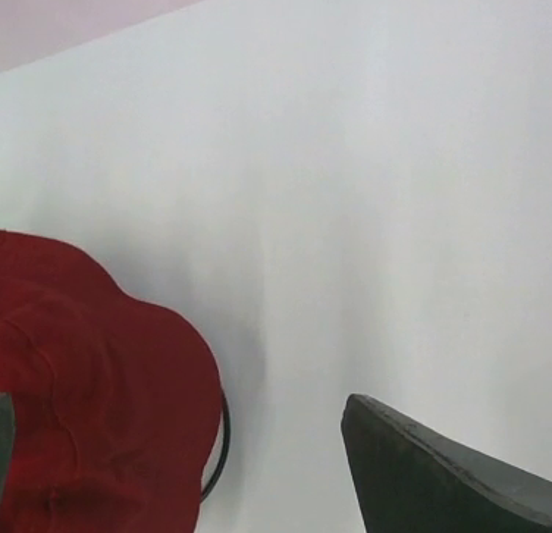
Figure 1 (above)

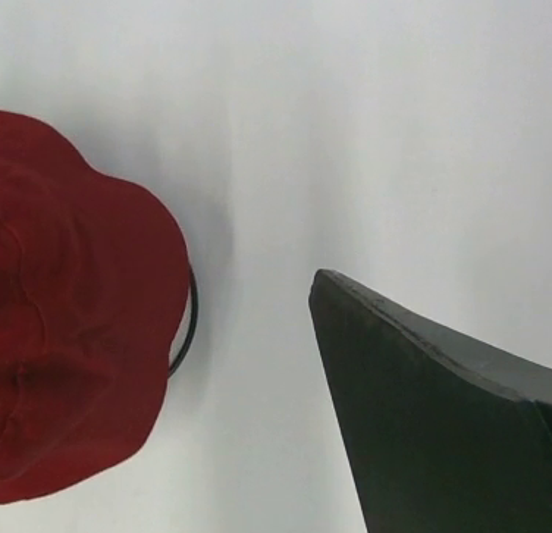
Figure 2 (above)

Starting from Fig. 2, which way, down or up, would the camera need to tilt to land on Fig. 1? up
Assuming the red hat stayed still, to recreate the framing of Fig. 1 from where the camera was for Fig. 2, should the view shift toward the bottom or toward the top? toward the top
